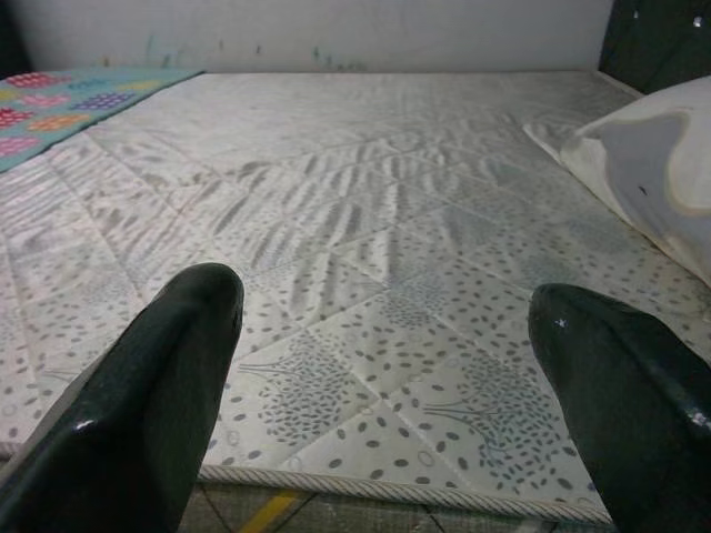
Depth check: is pixel (403, 495) in front of pixel (433, 393) from the camera's point of view? (yes/no)

yes

Which is at a greater distance from the camera, pixel (509, 440) or pixel (167, 272)?

Pixel (167, 272) sits farther back.

Is pixel (268, 227) more remote from the camera than pixel (521, 459)? (yes/no)

yes

